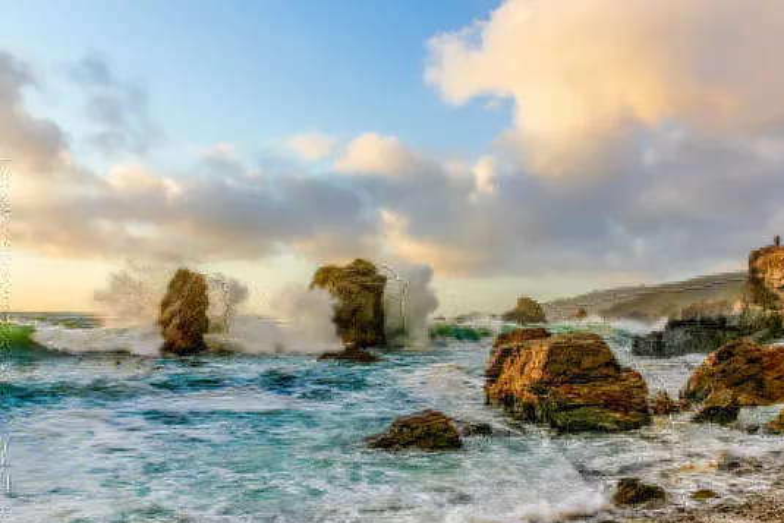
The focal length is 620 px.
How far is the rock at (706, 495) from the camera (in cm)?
742.6
